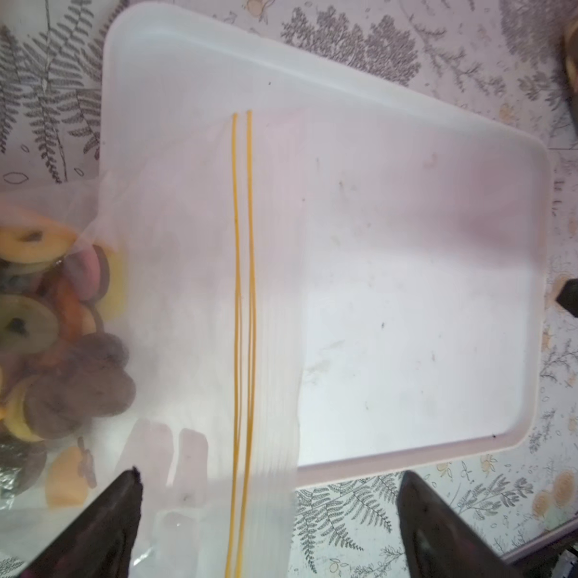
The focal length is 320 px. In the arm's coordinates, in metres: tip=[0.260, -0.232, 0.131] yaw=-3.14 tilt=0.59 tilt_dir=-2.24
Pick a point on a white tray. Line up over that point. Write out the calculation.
White tray: pixel (429, 207)
Spot straight below the gripper: (202, 383)
Gap right in the image ≈ 0.182 m
Gap up in the image ≈ 0.117 m
Image right, in the arm's axes = (cos(yaw), sin(yaw)) = (cos(-3.14), sin(-3.14)) = (-1.000, -0.002)
Image up, in the arm's axes = (-sin(yaw), cos(yaw)) = (0.002, -1.000)
Move = gap right · image right + gap up · image up = 0.182 · (-1.000, -0.002) + 0.117 · (0.002, -1.000) = (-0.182, -0.117) m
Target = tip + move = (0.260, -0.232) + (-0.182, -0.117) = (0.078, -0.349) m
Length of the move = √((-0.182)² + (-0.117)²) = 0.216 m
Lined up to begin with (within 0.02 m)? 0.216 ≥ 0.02, so no
